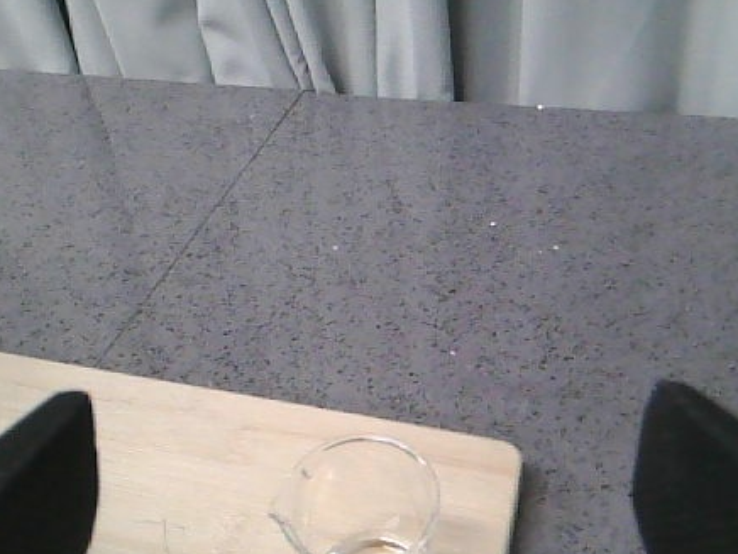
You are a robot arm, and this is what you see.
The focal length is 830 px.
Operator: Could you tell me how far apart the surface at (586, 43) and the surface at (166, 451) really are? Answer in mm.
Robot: 391
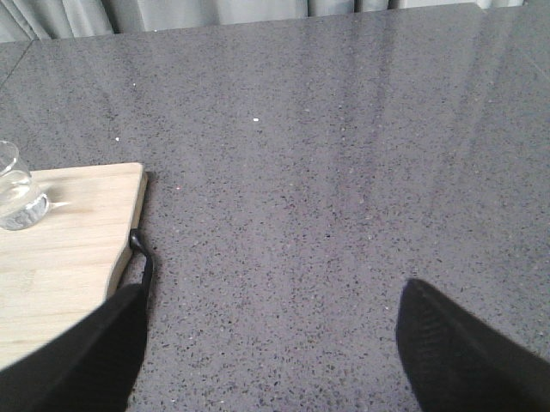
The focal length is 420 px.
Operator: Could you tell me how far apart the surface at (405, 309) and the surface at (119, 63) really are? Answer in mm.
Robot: 579
